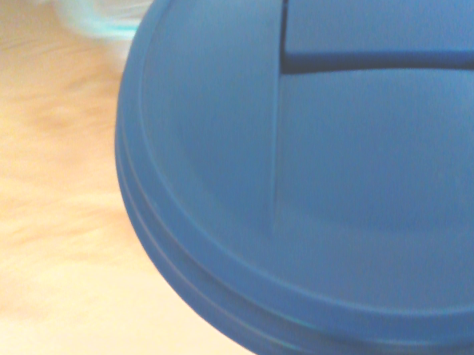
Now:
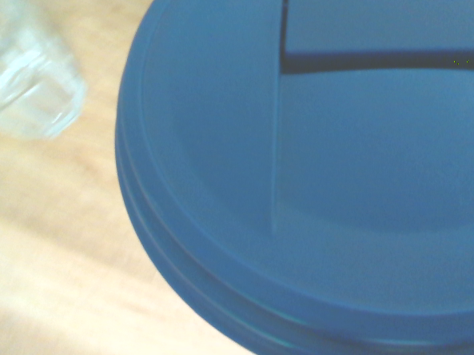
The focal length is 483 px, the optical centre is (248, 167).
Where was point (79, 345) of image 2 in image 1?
out of view
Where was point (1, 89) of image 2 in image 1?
out of view
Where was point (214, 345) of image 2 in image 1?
out of view
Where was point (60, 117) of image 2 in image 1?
out of view
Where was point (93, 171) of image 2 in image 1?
out of view
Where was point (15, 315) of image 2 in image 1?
out of view
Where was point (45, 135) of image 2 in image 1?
out of view
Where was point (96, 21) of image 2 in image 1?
out of view
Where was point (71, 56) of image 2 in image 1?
out of view
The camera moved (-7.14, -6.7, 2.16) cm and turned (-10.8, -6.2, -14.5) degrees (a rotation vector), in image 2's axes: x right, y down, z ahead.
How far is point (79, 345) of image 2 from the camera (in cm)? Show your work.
Same point in image 1: out of view, so can't triangulate
Depth by eye: about 36.0 cm
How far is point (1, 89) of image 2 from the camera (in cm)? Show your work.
Same point in image 1: out of view, so can't triangulate
Depth by eye: about 37.8 cm
